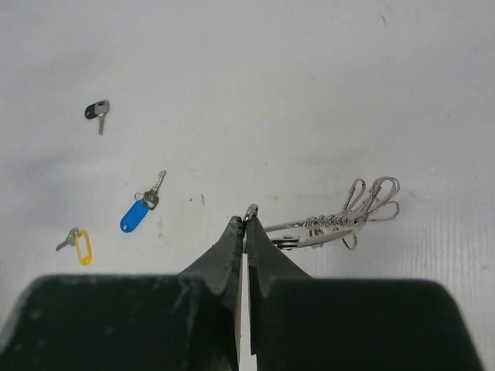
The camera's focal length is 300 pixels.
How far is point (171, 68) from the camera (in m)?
0.41
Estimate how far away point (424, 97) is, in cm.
26.8
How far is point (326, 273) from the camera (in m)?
0.28
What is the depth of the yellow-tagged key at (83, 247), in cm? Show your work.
Real span ≈ 4.9 cm
Opposite edges: (80, 232), (87, 265)
Apparent span = √((87 - 80)² + (265 - 232)²) = 34 px
Depth = focal length × real span / apparent span = 300 × 4.9 / 34 = 43.2 cm
